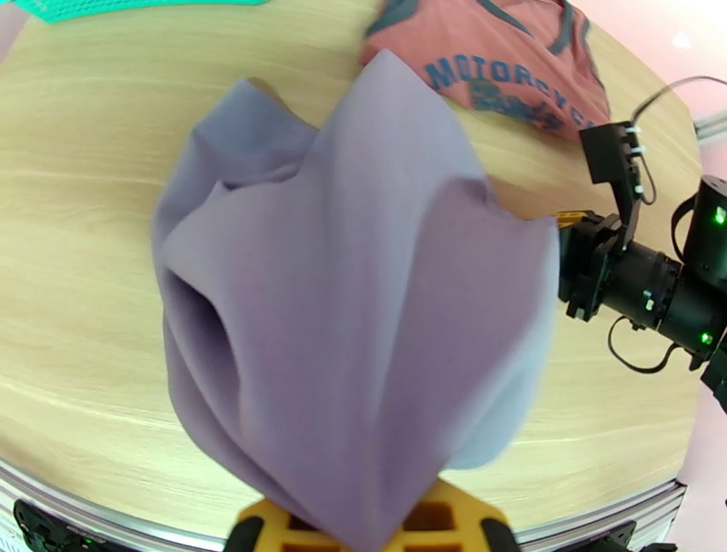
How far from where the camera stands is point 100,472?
0.724 feet

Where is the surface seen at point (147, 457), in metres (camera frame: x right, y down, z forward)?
(-0.171, 0.134, 0.235)

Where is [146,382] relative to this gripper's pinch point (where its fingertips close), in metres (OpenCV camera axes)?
(-0.166, 0.024, 0.149)

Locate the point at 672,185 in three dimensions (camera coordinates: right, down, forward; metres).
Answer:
(0.468, -0.152, 0.419)

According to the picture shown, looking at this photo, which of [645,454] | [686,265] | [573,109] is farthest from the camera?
[645,454]

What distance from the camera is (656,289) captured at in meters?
0.210

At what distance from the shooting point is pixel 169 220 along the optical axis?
0.795 feet

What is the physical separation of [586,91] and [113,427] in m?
0.561

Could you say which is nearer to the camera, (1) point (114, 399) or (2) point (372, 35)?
(1) point (114, 399)

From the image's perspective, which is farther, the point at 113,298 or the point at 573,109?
the point at 573,109

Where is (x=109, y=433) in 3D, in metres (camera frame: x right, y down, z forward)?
(-0.202, 0.117, 0.227)

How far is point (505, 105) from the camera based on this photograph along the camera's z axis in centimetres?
31.0

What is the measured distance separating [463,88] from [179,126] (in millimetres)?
246

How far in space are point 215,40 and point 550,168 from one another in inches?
13.51

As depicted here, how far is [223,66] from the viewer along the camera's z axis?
263 millimetres

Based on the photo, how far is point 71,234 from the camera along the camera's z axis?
0.743 ft

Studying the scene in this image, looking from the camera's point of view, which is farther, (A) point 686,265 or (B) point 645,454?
(B) point 645,454

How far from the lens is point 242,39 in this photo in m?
0.268

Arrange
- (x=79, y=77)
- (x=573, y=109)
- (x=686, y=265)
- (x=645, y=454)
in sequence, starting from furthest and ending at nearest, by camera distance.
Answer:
(x=645, y=454) → (x=573, y=109) → (x=79, y=77) → (x=686, y=265)

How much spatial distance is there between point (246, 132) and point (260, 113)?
19mm

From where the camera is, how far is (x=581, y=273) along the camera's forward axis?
24.2cm

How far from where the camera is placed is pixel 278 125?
27.3 cm

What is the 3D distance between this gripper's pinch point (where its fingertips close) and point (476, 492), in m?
0.276

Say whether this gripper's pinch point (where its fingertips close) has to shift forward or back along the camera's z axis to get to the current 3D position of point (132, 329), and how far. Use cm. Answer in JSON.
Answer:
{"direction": "forward", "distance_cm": 14.9}

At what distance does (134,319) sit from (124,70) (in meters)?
0.219

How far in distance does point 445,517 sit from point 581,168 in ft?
1.323

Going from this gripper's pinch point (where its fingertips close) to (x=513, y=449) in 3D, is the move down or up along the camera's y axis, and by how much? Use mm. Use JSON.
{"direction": "down", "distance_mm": 107}
